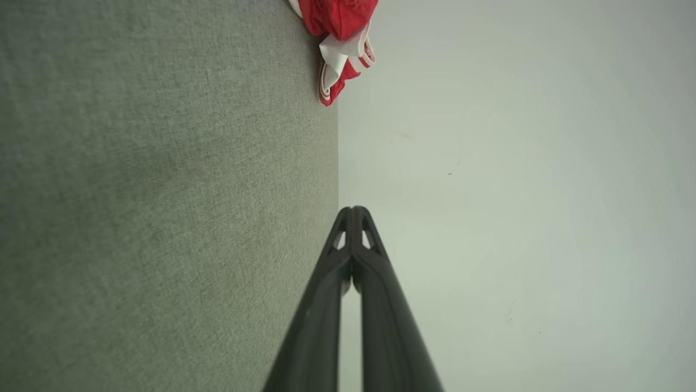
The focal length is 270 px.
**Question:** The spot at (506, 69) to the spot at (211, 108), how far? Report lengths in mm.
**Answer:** 516 mm

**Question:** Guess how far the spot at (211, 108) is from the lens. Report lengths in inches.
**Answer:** 5.8 in

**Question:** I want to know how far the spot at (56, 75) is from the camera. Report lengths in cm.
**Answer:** 8.1 cm

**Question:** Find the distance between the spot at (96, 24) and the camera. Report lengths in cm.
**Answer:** 8.7 cm

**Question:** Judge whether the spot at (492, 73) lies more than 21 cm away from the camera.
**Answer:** Yes

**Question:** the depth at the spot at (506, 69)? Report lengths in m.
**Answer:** 0.462 m

